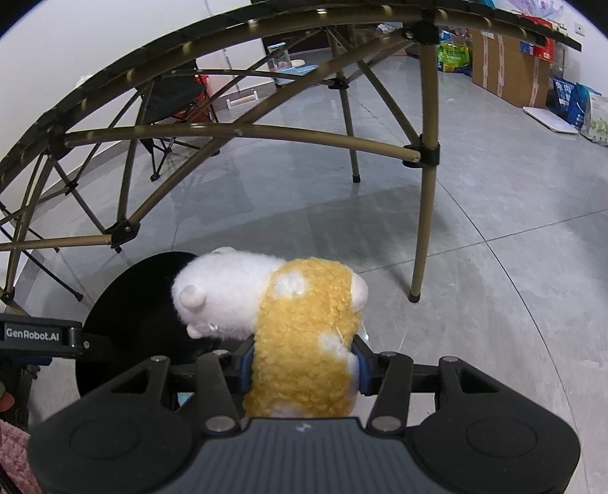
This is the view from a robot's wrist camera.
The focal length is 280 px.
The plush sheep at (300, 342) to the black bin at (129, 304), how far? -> Best guess: 33.2 centimetres.
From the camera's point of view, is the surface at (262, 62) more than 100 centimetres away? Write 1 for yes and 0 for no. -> 0
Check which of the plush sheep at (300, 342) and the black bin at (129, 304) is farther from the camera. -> Farther: the black bin
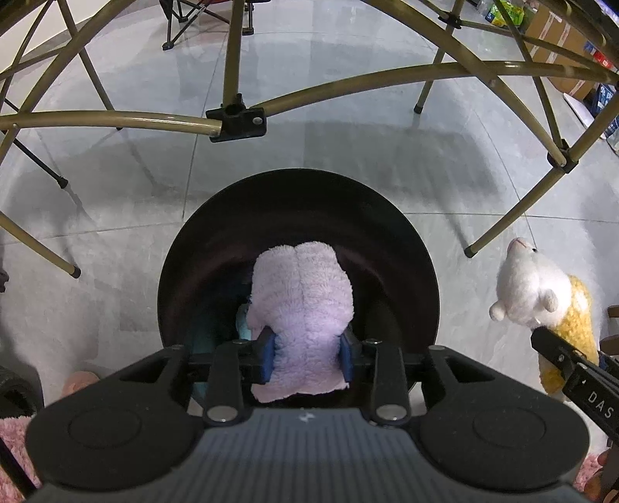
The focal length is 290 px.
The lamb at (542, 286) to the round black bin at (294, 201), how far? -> Best guess: 22.0 centimetres.
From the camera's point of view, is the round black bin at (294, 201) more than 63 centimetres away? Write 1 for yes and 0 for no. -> 0
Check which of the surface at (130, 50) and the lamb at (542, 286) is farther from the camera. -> Farther: the surface at (130, 50)
